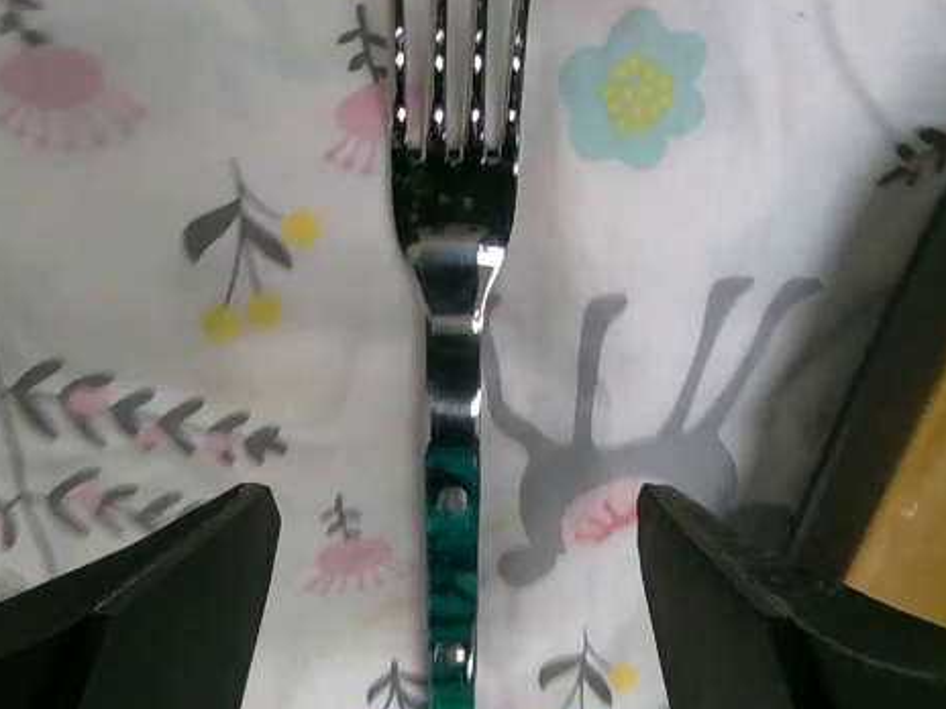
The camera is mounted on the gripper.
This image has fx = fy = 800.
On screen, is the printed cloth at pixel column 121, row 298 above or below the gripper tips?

In the frame, the printed cloth at pixel column 121, row 298 is above the gripper tips.

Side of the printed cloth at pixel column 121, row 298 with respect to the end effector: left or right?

Hmm, left.

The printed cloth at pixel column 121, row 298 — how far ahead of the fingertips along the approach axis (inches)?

1.3in or so.

